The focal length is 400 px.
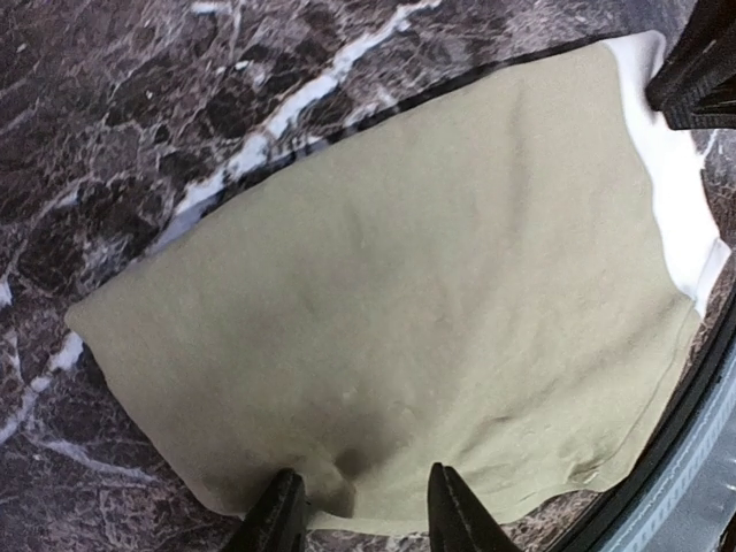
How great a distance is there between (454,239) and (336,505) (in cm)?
8.4

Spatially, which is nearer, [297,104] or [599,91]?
[297,104]

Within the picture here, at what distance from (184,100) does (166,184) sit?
0.073 ft

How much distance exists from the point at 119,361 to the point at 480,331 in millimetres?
99

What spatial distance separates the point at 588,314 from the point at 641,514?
17.7 cm

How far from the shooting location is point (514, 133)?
0.371ft

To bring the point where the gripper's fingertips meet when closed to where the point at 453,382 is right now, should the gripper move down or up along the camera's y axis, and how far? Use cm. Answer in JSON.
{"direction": "up", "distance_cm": 2.3}

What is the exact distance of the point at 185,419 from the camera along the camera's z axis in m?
0.087

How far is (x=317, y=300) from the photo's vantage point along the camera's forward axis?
9.5cm

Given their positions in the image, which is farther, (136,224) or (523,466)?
(523,466)

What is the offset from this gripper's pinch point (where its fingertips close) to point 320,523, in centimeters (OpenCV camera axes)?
(-1.4, 2.0, 1.0)

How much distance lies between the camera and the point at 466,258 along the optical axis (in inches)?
4.26

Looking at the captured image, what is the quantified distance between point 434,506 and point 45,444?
105 millimetres

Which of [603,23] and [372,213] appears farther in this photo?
[603,23]

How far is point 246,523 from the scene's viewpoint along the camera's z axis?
0.213 ft

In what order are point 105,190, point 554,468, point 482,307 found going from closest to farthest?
point 105,190 < point 482,307 < point 554,468

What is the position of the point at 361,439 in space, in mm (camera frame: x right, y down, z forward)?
(1, 45, 104)

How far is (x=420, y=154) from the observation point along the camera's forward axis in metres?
0.100

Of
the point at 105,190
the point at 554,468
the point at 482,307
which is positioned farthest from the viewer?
the point at 554,468

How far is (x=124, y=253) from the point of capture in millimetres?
84

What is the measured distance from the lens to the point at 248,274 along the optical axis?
0.088 meters

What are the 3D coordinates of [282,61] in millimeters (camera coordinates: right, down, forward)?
(-20, -58, 94)

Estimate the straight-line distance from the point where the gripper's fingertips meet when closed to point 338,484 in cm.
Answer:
1.3

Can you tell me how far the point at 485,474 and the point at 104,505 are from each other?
4.93 inches

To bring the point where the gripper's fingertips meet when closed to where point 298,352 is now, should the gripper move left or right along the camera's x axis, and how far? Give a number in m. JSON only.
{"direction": "left", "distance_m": 0.017}

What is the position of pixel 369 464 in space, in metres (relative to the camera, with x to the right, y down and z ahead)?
(0.003, 0.054, 0.105)

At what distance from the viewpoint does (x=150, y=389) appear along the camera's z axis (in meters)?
0.084
